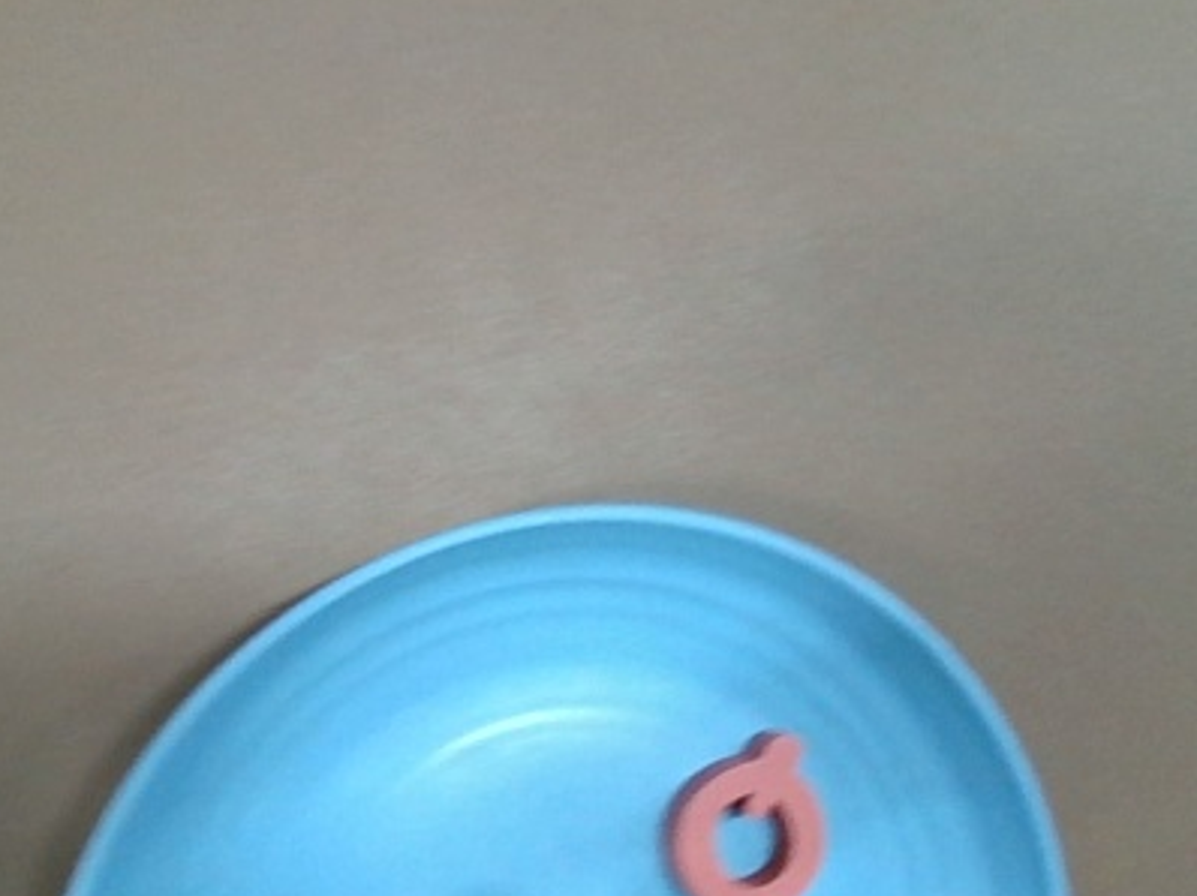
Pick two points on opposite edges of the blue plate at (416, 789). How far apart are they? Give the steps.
Physical span ≈ 18.2 cm
Opposite edges: (91, 841), (1054, 841)
Span in pixels = 1054 - 91 = 963 px
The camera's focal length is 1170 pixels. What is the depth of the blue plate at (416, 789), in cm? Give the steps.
Depth = focal length × physical span / span in pixels = 1170 × 18.2 / 963 = 22.1 cm
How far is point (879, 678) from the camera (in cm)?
23.7
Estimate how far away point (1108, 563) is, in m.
0.27
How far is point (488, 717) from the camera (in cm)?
22.8
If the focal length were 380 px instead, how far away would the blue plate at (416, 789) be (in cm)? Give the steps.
Depth = focal length × physical span / span in pixels = 380 × 18.2 / 963 = 7.2 cm
